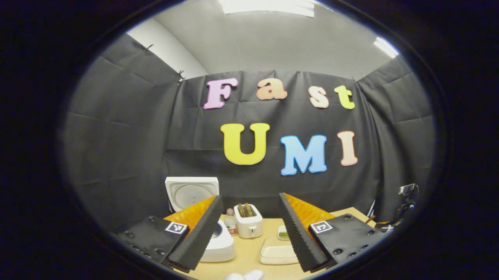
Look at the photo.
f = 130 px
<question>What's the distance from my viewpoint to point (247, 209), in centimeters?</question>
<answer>Approx. 63.5 cm.</answer>
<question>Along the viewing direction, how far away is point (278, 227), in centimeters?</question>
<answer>Approx. 65.5 cm.</answer>
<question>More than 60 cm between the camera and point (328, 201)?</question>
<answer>Yes.</answer>
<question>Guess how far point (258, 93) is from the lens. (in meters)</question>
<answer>Approx. 1.017 m.</answer>
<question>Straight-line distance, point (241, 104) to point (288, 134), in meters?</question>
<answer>Approx. 0.479 m.</answer>
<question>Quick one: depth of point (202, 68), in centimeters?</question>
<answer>Approx. 245.9 cm.</answer>
